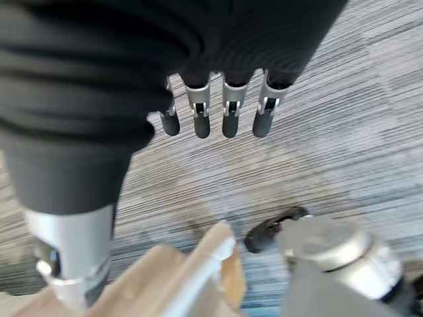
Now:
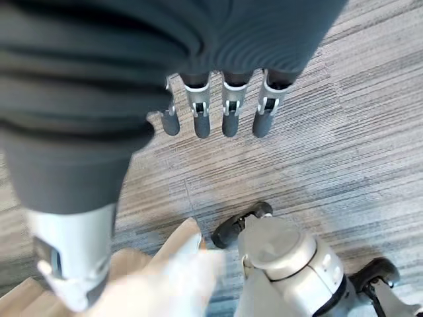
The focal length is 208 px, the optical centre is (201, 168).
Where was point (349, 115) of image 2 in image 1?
[399, 117]
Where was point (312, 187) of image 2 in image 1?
[356, 193]
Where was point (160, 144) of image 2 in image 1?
[195, 146]
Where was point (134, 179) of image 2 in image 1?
[169, 179]
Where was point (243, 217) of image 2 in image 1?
[278, 221]
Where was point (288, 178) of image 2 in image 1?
[328, 183]
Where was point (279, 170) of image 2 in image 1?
[318, 174]
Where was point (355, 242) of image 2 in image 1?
[403, 254]
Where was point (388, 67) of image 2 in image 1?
out of view
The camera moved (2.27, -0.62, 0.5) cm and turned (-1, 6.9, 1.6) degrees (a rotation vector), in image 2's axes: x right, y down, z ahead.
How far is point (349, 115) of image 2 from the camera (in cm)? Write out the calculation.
Same point in image 1: (399, 117)
Lens distortion: small
With the camera's turn undone = (399, 117) rotated by (1, -6.9, -1.6) degrees = (355, 114)
Disparity in x = 355 - 349 = 6 px, too small to triangulate
Depth by eye ~ 46.8 cm
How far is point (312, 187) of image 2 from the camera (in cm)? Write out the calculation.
Same point in image 1: (356, 193)
Lens distortion: small
With the camera's turn undone = (356, 193) rotated by (1, -6.9, -1.6) degrees = (320, 184)
Disparity in x = 320 - 312 = 8 px, too small to triangulate
Depth by eye ~ 49.9 cm
